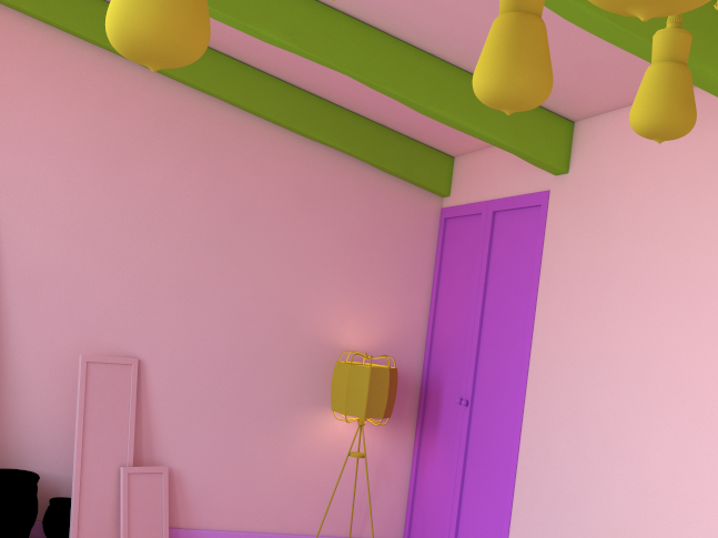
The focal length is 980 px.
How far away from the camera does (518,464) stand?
5608 mm

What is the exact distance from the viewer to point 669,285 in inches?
175

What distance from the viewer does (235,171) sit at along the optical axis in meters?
6.85

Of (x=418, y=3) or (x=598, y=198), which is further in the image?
(x=598, y=198)

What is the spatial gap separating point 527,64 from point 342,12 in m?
4.04

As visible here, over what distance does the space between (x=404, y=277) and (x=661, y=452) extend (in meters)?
3.12

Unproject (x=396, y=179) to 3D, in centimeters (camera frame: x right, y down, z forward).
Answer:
(27, -65, 719)

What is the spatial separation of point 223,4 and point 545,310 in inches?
93.6

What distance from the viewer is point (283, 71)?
21.6ft

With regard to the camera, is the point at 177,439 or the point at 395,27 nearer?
the point at 395,27

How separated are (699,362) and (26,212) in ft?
14.3

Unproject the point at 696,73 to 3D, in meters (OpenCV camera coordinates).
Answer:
(1.21, -0.70, 3.67)

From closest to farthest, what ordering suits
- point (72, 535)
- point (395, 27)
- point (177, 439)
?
1. point (395, 27)
2. point (72, 535)
3. point (177, 439)

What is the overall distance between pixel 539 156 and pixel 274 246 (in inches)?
87.0

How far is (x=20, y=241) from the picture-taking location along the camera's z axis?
6.44 metres

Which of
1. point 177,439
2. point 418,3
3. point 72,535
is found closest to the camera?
point 418,3

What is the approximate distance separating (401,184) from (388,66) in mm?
2048

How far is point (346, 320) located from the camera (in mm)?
7076

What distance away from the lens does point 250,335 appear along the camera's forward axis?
271 inches

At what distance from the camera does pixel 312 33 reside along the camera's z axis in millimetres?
5083

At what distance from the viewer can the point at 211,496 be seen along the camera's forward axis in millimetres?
6797

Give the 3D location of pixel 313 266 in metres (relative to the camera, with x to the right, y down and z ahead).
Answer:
(-0.33, -0.01, 7.01)

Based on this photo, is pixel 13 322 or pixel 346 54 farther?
pixel 13 322
